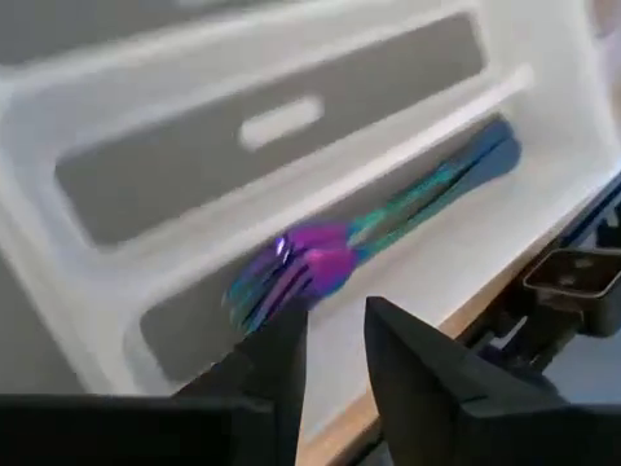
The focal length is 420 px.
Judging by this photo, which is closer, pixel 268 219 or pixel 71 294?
pixel 71 294

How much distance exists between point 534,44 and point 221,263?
0.213 m

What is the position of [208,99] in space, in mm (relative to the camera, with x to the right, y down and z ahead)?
(-40, -52, 162)

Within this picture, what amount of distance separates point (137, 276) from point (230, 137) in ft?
0.212

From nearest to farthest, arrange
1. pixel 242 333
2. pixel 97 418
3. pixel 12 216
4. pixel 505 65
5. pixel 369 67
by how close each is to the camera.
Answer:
1. pixel 97 418
2. pixel 12 216
3. pixel 242 333
4. pixel 369 67
5. pixel 505 65

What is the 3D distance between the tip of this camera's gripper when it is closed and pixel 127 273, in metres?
0.076

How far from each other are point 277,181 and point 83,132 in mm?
75

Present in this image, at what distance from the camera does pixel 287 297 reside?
0.563 ft

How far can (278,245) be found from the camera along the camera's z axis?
17.2 centimetres

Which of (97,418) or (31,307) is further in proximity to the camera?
(31,307)

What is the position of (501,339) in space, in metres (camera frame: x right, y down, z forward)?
(0.111, 0.062, 0.250)

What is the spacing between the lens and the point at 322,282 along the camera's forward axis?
18.2 centimetres

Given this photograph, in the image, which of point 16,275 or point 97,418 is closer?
point 97,418

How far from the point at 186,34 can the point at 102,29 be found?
3.1cm

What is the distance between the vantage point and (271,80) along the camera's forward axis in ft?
0.581

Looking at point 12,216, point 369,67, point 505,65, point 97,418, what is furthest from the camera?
point 505,65

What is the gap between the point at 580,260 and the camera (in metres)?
0.257

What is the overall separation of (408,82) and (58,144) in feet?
0.543

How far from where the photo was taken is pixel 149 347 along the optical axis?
146 millimetres

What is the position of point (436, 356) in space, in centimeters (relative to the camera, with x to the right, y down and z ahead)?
(2.0, 2.0, 6.9)

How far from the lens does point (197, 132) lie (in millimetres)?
159

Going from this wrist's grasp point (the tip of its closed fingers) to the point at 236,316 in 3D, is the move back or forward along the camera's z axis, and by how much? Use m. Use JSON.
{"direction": "forward", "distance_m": 0.053}

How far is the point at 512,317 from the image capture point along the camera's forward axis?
0.255 m

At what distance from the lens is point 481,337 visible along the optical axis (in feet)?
0.841

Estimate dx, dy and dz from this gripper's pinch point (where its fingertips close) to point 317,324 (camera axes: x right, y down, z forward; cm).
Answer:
(-0.1, 2.0, 7.3)

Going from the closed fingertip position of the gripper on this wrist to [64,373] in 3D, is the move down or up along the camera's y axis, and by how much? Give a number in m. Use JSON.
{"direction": "down", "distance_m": 0.029}

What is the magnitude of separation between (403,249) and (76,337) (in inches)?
5.84
